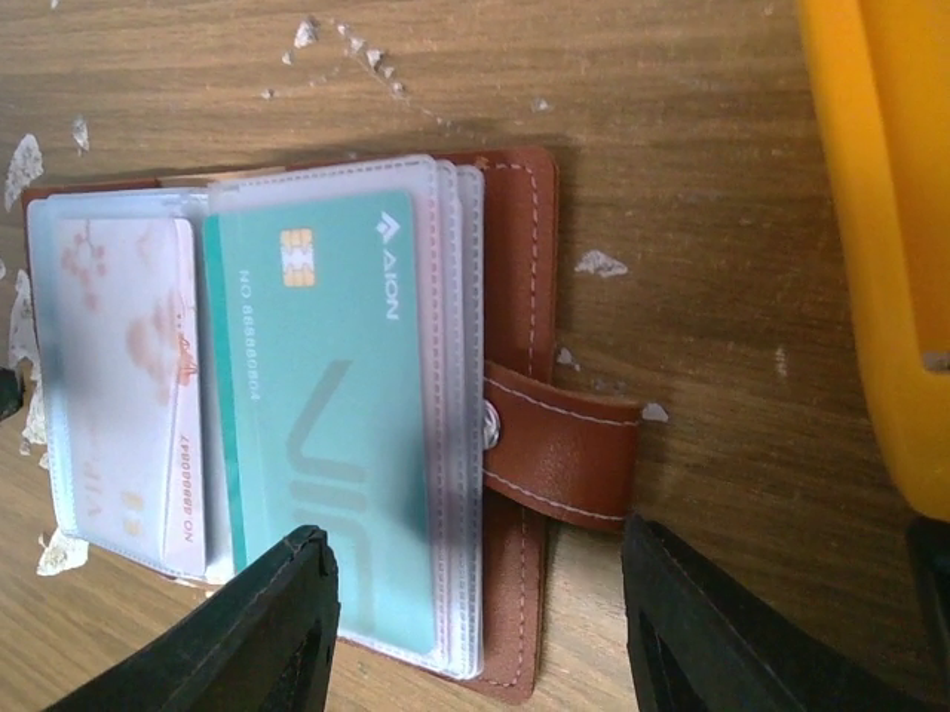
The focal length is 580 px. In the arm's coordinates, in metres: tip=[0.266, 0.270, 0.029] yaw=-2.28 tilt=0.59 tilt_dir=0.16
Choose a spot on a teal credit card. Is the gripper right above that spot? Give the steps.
Teal credit card: pixel (312, 281)
Going straight down, the gripper lands at: (508, 534)
Offset right in the picture ≈ -0.035 m
Offset up in the picture ≈ 0.046 m
Picture right, in the arm's axes = (cos(yaw), sin(yaw)) = (cos(-2.28), sin(-2.28)) = (-0.651, -0.759)
Picture up, in the arm's axes = (-sin(yaw), cos(yaw)) = (0.759, -0.651)
Move = offset right × picture right + offset up × picture up = -0.035 × (-0.651, -0.759) + 0.046 × (0.759, -0.651) = (0.058, -0.003) m
Goal = tip + move = (0.266, 0.270) + (0.058, -0.003) = (0.324, 0.267) m
Distance to move = √(0.058² + (-0.003)²) = 0.058 m
Lined up (within 0.02 m)? 0.058 ≥ 0.02, so no
